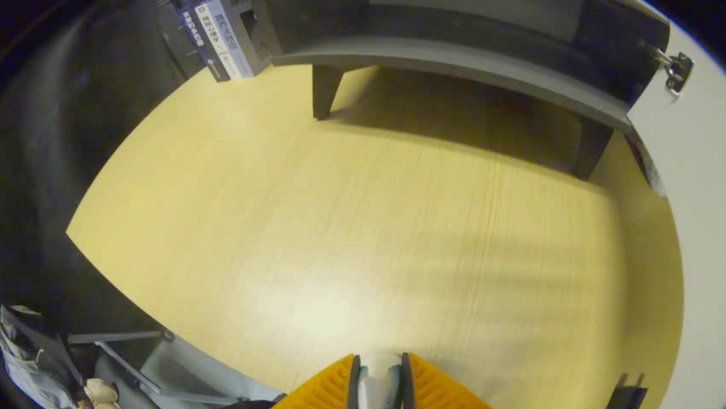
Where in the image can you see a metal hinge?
(677,71)

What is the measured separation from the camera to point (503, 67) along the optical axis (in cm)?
19.5

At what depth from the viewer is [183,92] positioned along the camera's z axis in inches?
19.17

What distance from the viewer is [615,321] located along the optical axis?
16.3cm

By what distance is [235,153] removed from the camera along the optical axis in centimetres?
33.2

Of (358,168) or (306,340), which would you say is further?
(358,168)

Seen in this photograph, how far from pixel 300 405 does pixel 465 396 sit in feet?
0.23

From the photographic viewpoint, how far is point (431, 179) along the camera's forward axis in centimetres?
26.8

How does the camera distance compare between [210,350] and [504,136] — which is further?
[504,136]

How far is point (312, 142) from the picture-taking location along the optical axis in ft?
1.03

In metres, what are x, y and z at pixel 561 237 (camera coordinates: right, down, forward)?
(0.187, 0.027, 0.217)

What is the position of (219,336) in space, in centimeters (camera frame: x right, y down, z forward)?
(-14.1, 13.6, 21.4)

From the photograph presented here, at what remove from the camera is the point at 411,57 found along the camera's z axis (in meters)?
0.20

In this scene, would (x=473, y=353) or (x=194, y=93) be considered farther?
(x=194, y=93)

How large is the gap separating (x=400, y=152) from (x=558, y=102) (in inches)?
6.67

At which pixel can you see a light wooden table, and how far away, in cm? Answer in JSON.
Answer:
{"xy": [377, 225], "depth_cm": 25.0}

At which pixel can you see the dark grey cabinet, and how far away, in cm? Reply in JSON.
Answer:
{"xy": [461, 63], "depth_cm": 19.7}

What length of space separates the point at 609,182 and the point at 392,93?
0.30 m

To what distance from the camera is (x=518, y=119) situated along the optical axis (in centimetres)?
30.3

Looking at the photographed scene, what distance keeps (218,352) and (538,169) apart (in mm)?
391
